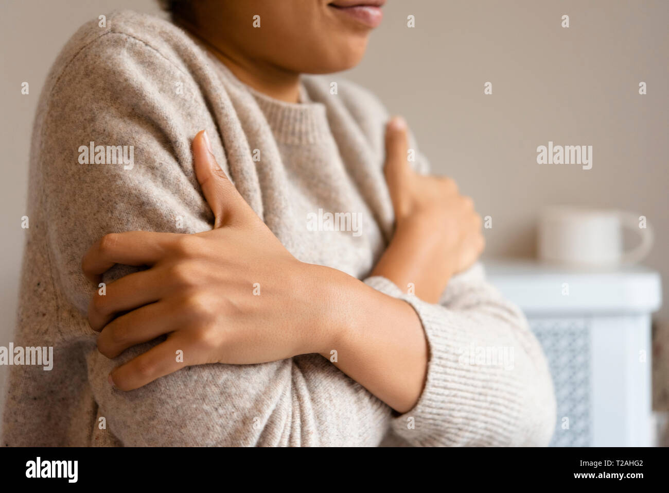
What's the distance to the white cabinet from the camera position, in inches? 34.3
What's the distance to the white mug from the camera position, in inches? 37.2
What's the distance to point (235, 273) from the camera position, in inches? 19.8
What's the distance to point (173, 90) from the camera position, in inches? 21.2
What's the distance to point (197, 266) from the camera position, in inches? 19.4
